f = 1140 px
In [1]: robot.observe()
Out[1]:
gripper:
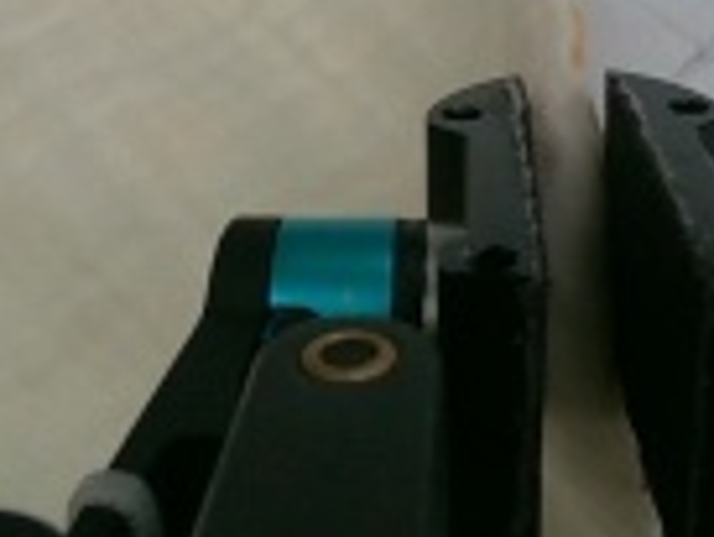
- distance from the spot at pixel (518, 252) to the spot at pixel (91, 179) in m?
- Close to 0.084 metres.
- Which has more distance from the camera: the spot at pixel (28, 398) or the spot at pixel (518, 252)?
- The spot at pixel (28, 398) is more distant.
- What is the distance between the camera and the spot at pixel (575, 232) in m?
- About 0.100 metres.
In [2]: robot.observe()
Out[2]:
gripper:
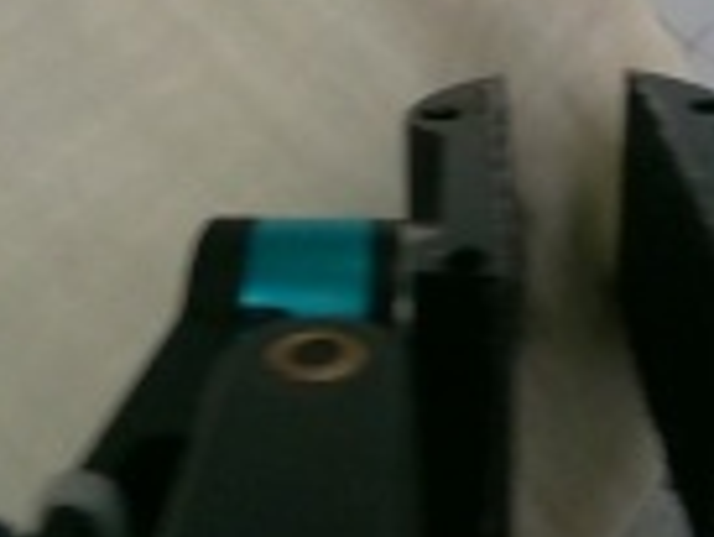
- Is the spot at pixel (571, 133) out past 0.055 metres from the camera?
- Yes.
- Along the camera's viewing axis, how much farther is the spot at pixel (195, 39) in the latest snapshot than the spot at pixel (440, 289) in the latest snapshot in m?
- The spot at pixel (195, 39) in the latest snapshot is 0.046 metres farther back.
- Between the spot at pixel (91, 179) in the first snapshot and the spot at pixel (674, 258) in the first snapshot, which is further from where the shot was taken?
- Probably the spot at pixel (91, 179) in the first snapshot.
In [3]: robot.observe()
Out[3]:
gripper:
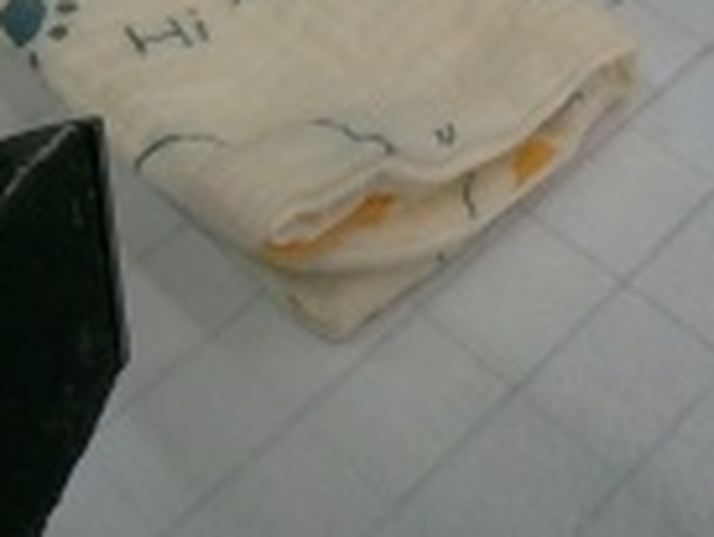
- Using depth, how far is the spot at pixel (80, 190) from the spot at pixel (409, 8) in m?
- roughly 0.094 metres
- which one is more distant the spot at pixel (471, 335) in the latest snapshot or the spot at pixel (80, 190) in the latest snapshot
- The spot at pixel (471, 335) in the latest snapshot, it's more distant.
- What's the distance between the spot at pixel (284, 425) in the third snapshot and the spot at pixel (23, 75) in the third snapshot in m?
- Close to 0.089 metres.
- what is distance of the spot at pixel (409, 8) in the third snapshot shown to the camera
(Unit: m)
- 0.178 metres, roughly.
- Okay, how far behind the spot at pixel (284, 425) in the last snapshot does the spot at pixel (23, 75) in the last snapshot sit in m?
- 0.047 metres more distance.
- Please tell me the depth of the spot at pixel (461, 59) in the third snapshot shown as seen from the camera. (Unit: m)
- The depth is 0.170 metres.
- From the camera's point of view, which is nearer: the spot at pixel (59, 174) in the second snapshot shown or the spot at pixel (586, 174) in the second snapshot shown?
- The spot at pixel (586, 174) in the second snapshot shown is nearer.
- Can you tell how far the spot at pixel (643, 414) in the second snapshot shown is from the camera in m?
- Somewhere near 0.092 metres.
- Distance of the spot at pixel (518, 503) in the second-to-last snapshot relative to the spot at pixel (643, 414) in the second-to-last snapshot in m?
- It's about 0.012 metres.
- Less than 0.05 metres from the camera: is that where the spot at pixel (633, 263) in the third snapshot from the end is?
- No.
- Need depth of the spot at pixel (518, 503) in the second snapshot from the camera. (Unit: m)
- It's roughly 0.092 metres from the lens.
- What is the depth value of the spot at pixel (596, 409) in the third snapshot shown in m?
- Somewhere near 0.155 metres.
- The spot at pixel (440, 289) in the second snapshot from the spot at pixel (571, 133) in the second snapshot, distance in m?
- My estimate is 0.034 metres.
